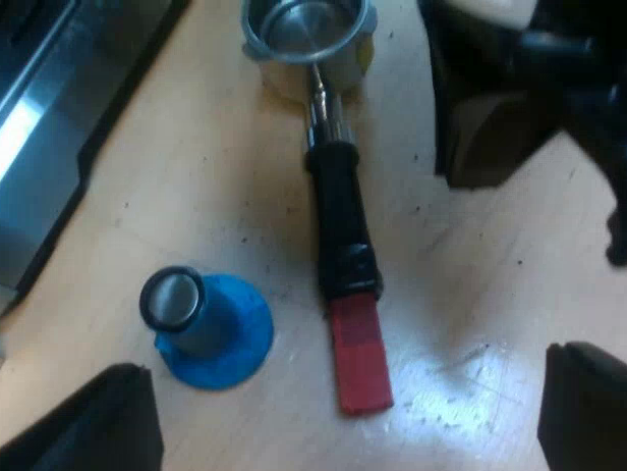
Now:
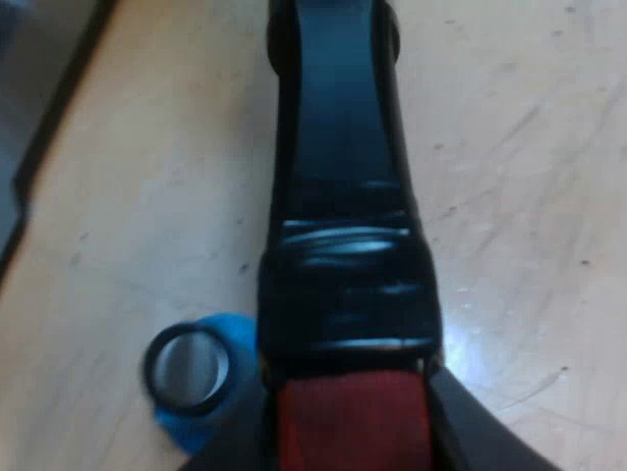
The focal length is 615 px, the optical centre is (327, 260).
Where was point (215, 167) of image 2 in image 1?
[232, 160]
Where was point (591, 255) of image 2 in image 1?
[525, 257]
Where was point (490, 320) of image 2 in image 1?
[433, 301]
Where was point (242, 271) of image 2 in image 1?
[243, 243]
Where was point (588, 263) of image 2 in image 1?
[522, 264]
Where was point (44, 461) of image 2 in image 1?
[77, 370]
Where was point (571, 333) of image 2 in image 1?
[499, 319]
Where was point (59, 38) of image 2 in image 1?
[122, 51]
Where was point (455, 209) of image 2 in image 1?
[419, 210]
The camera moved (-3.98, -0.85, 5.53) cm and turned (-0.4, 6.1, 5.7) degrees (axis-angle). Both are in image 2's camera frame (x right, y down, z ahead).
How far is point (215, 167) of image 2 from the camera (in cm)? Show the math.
Same point in image 1: (232, 160)
Lens distortion: small
Without the rotation = (232, 160) rotated by (0.4, -6.1, -5.7) degrees = (154, 167)
Disparity in x = 154 - 215 = -61 px
Pixels from centre = 154 - 327 = -173 px
Depth = (focal length * move right - pixels from centre * move ahead) / disparity = (615 * (-3.98) - (-173) * 5.53) / (-61) = (-2447.7 - (-956.69)) / (-61) = -1491.01 / (-61) = 24.4 cm
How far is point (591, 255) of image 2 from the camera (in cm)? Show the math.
Same point in image 1: (525, 257)
Lens distortion: small
Without the rotation = (525, 257) rotated by (0.4, -6.1, -5.7) degrees = (454, 237)
Disparity in x = 454 - 591 = -137 px
Pixels from centre = 454 - 327 = 127 px
Depth = (focal length * move right - pixels from centre * move ahead) / disparity = (615 * (-3.98) - 127 * 5.53) / (-137) = (-2447.7 - 702.31) / (-137) = -3150.01 / (-137) = 23.0 cm
